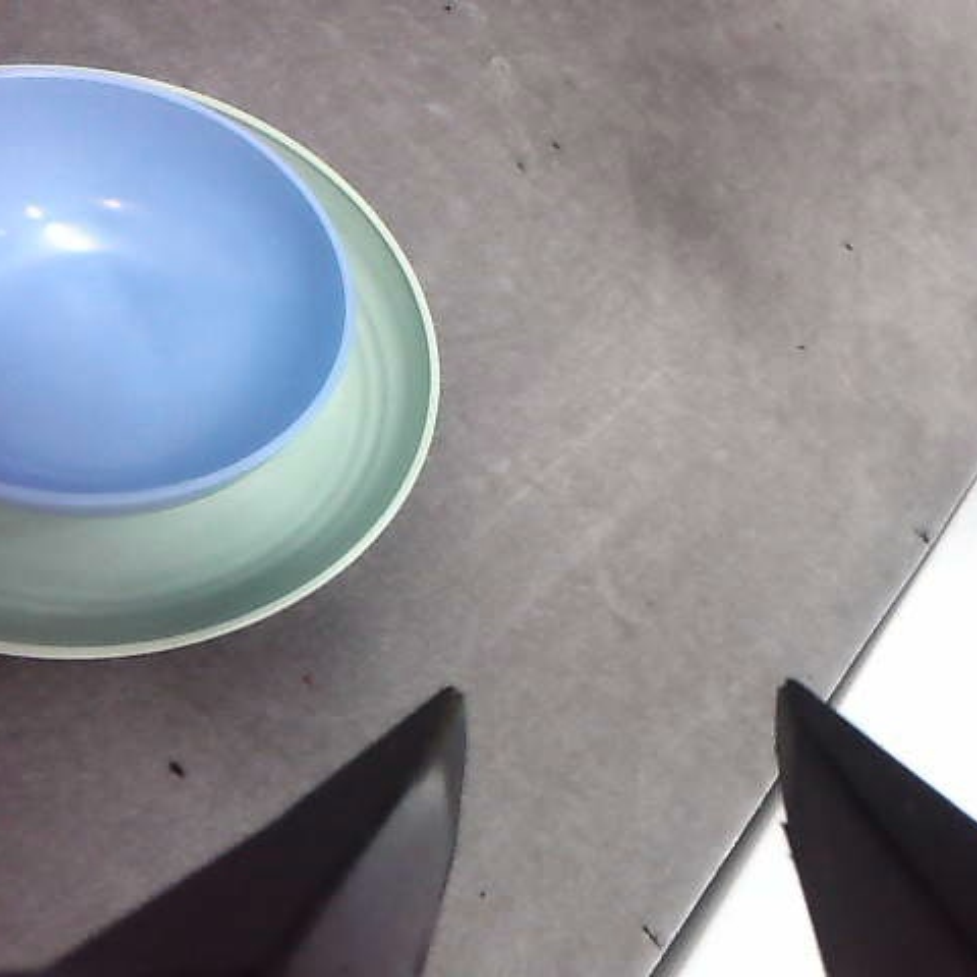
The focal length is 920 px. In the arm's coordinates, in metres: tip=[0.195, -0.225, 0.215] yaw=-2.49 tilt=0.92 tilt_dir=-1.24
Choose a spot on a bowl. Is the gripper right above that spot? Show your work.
Bowl: pixel (131, 285)
Going straight down, the gripper lands at: (387, 874)
Error right in the image ≈ -0.104 m
Error up in the image ≈ 0.161 m
Image right, in the arm's axes = (cos(yaw), sin(yaw)) = (cos(-2.49), sin(-2.49)) = (-0.795, -0.606)
Image up, in the arm's axes = (-sin(yaw), cos(yaw)) = (0.606, -0.795)
Move = error right × image right + error up × image up = -0.104 × (-0.795, -0.606) + 0.161 × (0.606, -0.795) = (0.180, -0.065) m
Goal = tip + move = (0.195, -0.225) + (0.180, -0.065) = (0.375, -0.290) m
Length of the move = √(0.180² + (-0.065)²) = 0.191 m
Lined up (within 0.02 m)? 0.191 ≥ 0.02, so no
